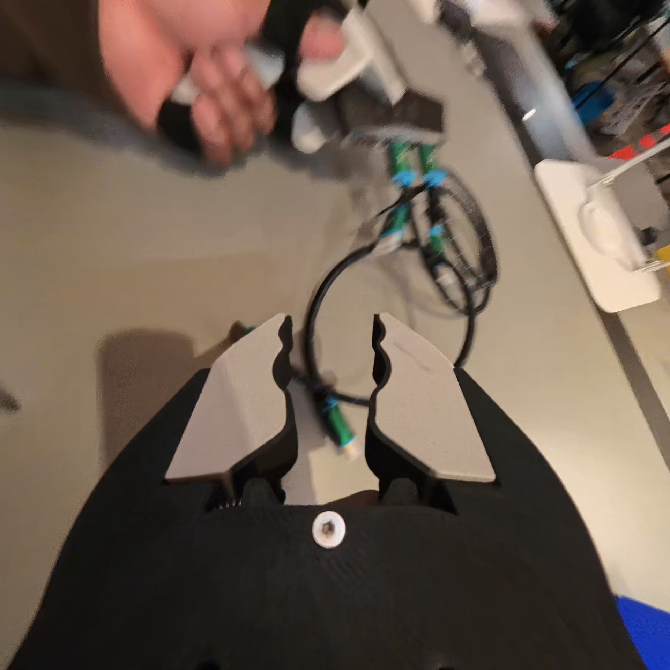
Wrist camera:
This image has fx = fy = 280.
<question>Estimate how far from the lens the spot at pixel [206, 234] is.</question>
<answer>20.7 centimeters.</answer>
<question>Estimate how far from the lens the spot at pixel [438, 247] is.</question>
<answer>21.3 centimeters.</answer>
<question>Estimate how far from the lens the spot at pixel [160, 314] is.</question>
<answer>18.2 centimeters.</answer>
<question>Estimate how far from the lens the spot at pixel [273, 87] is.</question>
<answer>21.4 centimeters.</answer>
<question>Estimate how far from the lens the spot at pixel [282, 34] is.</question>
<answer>16.3 centimeters.</answer>
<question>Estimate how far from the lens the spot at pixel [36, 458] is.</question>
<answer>14.4 centimeters.</answer>
